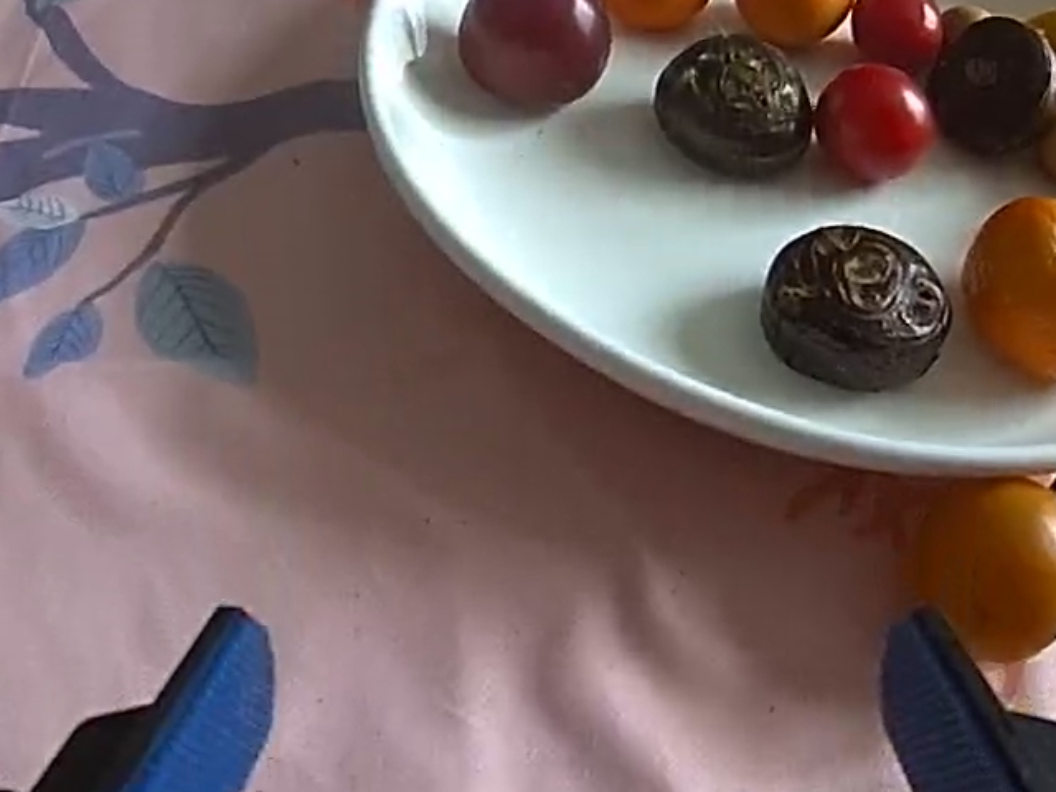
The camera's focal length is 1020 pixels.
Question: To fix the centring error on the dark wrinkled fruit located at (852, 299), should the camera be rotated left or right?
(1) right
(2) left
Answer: (1)

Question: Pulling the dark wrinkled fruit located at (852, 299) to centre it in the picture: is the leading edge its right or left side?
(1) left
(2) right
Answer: (1)

